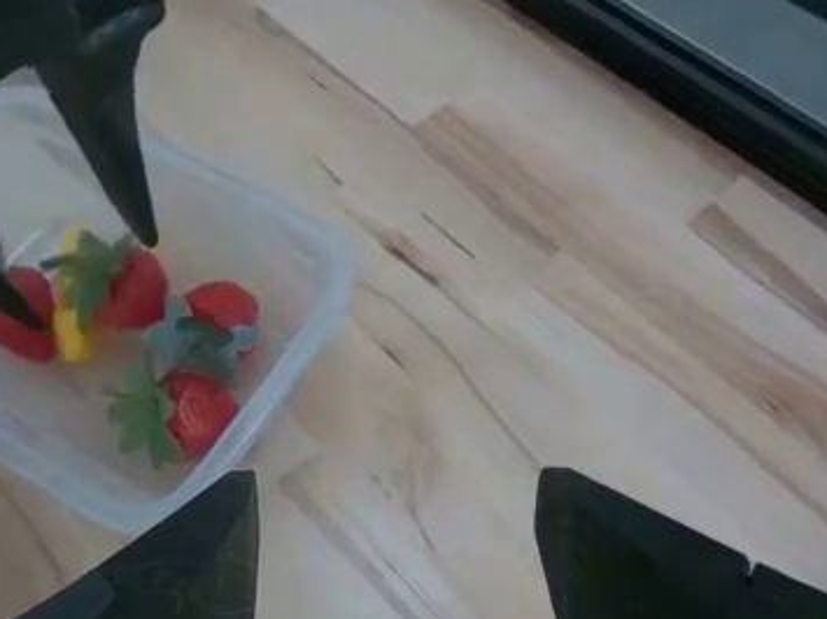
how far forward along the tool axis is the red strawberry at (33, 347) relative to the finger tips
(in millimeters)
=> 174 mm
Is the red strawberry at (33, 347) leftwards compared to the claw? True or false?
=> true
